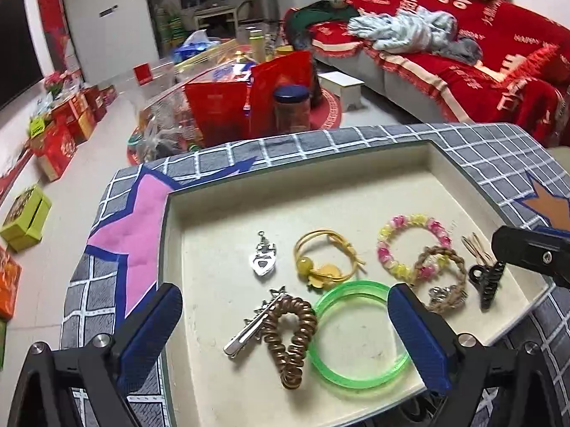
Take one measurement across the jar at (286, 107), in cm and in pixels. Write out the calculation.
True span ≈ 9.0 cm
Opposite edges: (274, 109), (310, 106)
Span in pixels = √((310 - 274)² + (109 - 106)²) = 36 px
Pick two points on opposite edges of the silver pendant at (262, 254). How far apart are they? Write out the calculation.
True span ≈ 3.8 cm
Opposite edges: (261, 279), (264, 233)
Span in pixels = √((264 - 261)² + (279 - 233)²) = 46 px
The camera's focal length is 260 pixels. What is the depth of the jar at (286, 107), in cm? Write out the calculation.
Depth = focal length × true span / span in pixels = 260 × 9.0 / 36 = 65.0 cm
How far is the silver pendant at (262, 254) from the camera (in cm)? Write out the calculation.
Depth = focal length × true span / span in pixels = 260 × 3.8 / 46 = 21.5 cm
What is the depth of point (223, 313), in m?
0.179
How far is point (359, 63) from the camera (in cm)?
145.8
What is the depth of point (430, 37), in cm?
102.6
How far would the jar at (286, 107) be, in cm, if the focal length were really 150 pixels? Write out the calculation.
Depth = focal length × true span / span in pixels = 150 × 9.0 / 36 = 37.5 cm
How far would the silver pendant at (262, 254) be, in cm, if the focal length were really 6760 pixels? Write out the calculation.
Depth = focal length × true span / span in pixels = 6760 × 3.8 / 46 = 558.4 cm
